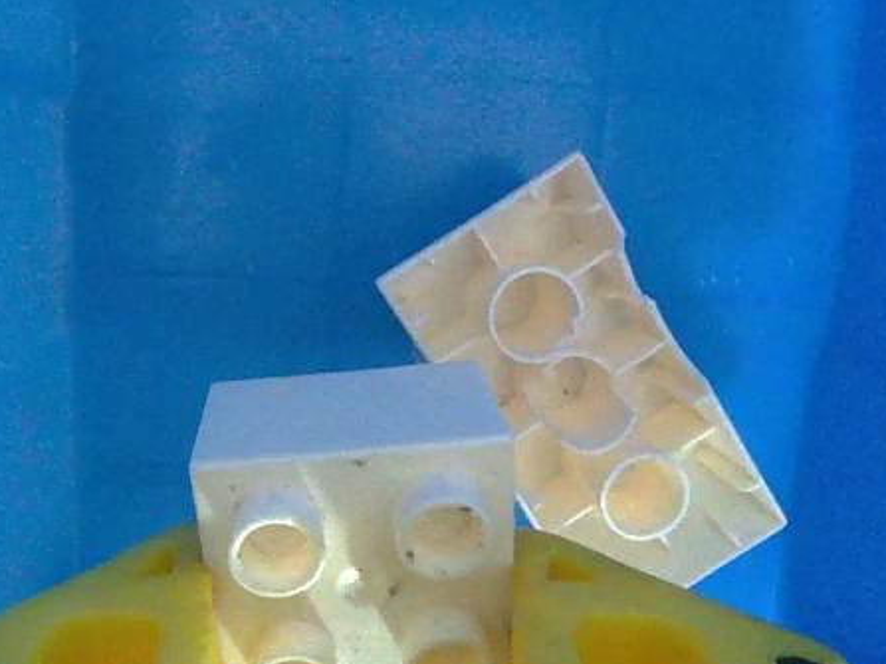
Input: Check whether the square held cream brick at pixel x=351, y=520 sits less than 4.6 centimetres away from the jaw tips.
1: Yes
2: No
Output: 1
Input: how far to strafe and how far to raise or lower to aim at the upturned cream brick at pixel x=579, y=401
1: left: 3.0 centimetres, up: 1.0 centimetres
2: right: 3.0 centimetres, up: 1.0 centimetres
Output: 2
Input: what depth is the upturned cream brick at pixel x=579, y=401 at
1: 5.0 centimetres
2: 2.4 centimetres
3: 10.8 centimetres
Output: 3
